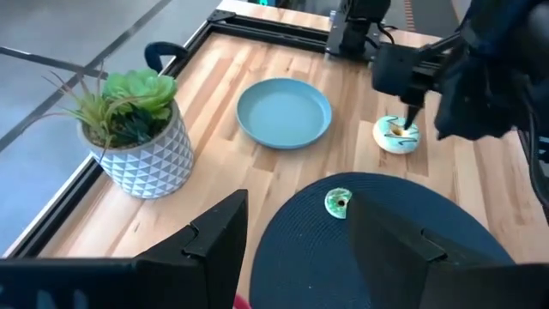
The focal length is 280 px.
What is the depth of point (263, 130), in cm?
53.7
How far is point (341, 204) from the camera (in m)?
0.440
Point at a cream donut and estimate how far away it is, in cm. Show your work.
Location: (397, 140)
Opposite edges: (373, 135), (419, 135)
Size in the image = 419 - 373 = 46 px
True size: about 8.2 cm
Distance = focal length * true size / size in the image = 280 * 8.2 / 46 = 49.9 cm
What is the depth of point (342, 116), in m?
0.574
